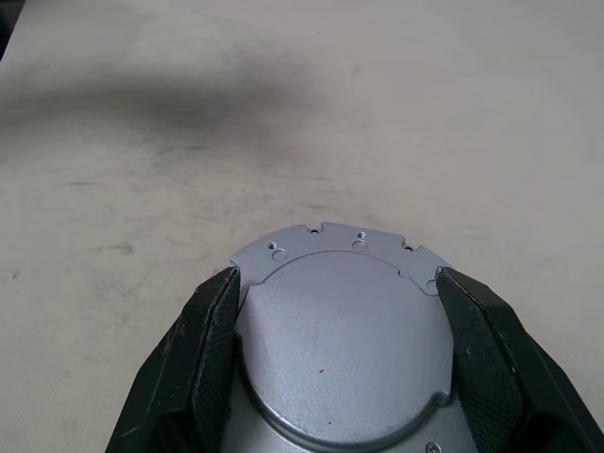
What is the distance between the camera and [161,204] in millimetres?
161

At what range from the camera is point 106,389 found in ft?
0.37

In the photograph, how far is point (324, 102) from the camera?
21.7cm

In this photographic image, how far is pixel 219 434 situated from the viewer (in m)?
0.08

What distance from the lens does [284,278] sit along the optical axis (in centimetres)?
10.5

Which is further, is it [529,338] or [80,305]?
[80,305]

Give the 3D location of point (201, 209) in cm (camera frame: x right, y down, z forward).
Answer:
(-4.0, -0.7, 15.9)

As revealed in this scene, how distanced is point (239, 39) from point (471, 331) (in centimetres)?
27.1

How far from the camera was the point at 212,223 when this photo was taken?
154mm

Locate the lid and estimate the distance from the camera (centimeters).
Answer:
[343, 330], 9.4 centimeters

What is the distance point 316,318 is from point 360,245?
0.098 ft

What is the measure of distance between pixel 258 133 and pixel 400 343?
137 mm

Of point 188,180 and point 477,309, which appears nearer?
point 477,309

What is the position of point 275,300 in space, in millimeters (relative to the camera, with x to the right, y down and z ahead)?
(-5, 20, 100)

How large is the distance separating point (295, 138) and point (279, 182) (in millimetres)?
35

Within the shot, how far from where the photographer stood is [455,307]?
0.301 ft

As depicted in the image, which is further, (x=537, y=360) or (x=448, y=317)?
(x=448, y=317)

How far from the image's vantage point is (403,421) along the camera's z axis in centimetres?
8.0
